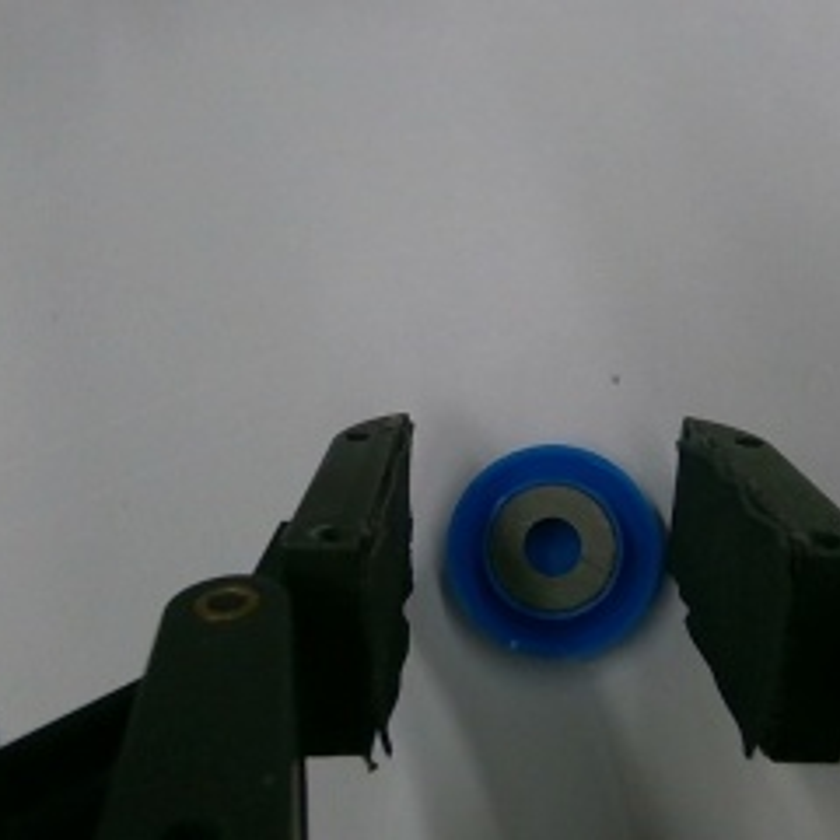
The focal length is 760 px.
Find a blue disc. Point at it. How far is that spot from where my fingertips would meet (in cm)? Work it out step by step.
Where the fingertips would meet: pixel (527, 464), depth ≈ 11.2 cm
Blue disc: pixel (554, 572), depth ≈ 10.8 cm
Forward = object depth - fingertip depth = 10.8 - 11.2 = -0.4 cm
Right of the fingertips ≈ 0.3 cm
Down from the fingertips ≈ 1.5 cm
Total distance = √(forward² + right² + down²) = √((-0.4)² + 0.3² + 1.5²) = 1.6 cm
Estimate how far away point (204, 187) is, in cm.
14.2
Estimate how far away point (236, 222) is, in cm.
13.9
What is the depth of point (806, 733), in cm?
6.5
